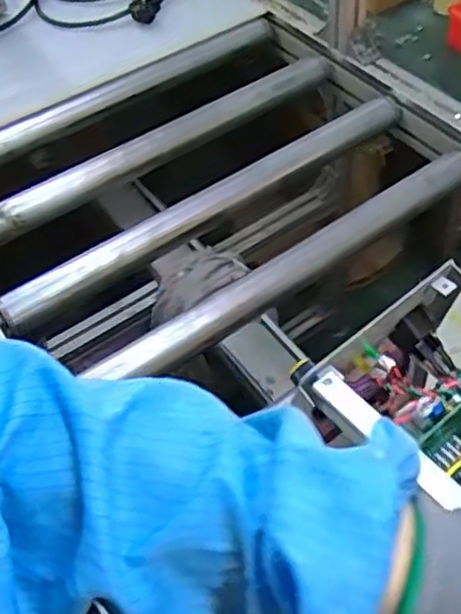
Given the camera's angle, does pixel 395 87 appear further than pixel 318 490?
Yes

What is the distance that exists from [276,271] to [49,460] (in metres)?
0.530

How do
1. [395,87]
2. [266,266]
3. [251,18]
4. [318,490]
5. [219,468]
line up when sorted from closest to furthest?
[318,490]
[219,468]
[266,266]
[395,87]
[251,18]

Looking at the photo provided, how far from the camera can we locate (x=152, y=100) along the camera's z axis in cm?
106.9

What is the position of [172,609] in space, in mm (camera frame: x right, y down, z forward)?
(-21, 111, 267)

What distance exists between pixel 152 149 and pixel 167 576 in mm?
754

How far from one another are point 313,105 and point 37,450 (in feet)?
2.827

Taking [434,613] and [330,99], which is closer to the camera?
[434,613]

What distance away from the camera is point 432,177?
840 mm

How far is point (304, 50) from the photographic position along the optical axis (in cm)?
104.8

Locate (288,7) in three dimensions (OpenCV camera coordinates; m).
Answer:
(0.095, -0.495, 1.084)

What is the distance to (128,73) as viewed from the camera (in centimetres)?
103.4

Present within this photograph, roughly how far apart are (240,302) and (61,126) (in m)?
0.457

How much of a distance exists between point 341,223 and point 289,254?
0.248 ft

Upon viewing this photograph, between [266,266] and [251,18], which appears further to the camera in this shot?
[251,18]

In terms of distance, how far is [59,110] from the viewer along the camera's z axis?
100.8 centimetres

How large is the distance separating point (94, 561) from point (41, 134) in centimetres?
86.4

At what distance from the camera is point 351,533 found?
0.225 meters

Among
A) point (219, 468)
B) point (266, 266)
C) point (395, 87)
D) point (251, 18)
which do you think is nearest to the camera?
point (219, 468)

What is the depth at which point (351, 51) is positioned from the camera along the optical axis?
99.0 centimetres

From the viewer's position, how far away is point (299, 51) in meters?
1.064

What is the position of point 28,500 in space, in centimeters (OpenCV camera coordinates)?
(-7.3, 6.9, 26.1)

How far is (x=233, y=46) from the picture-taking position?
108.9 centimetres
